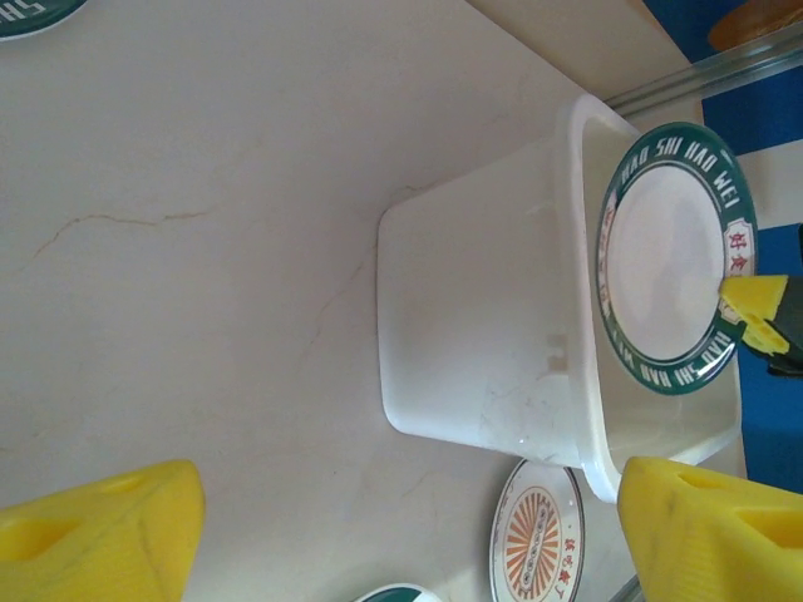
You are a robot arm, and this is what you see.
**I need to line up with the plate at column 675, row 232. How far sideways?**
7 inches right

**Advance the TCP 5 inches along its approach direction: would it remain short of the plate at column 675, row 232? Yes or no?**
yes

**Which way is the plastic bin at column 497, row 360 from the gripper, left or right?**
right

**how far forward along the gripper's axis is the plastic bin relative to the finger tips**
approximately 7 inches

